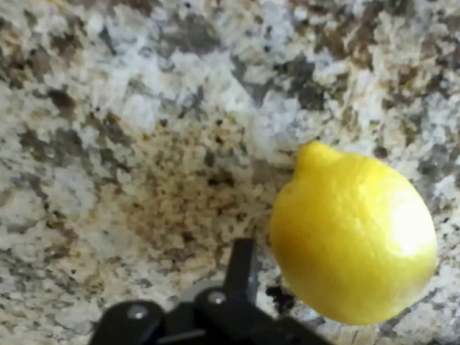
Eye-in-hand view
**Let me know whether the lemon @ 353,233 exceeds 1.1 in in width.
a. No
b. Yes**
b

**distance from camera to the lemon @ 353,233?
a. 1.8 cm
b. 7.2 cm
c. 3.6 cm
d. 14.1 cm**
d

